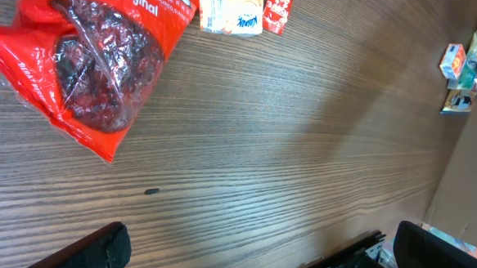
Input: What's the remaining forward stroke to the bag seen at 87,43 (millimeters)?
Output: 78
Input: Gripper-to-bag seen at 87,43 alignment offset, please. [millimeters] Count right and up as positive.
Output: [-92, +58]
